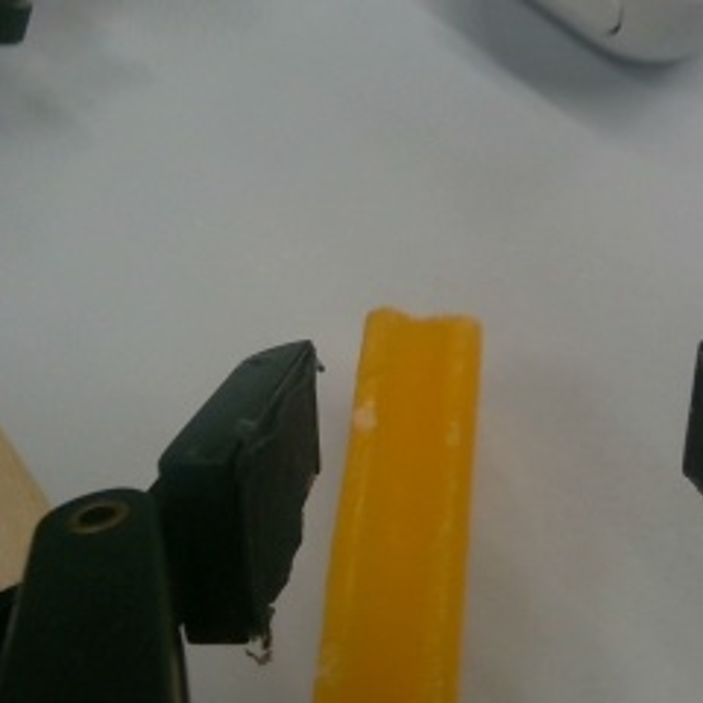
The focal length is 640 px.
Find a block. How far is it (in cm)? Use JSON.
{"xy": [405, 514], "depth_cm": 13.4}
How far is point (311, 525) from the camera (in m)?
0.201
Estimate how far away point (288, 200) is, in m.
0.248
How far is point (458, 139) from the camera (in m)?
0.257
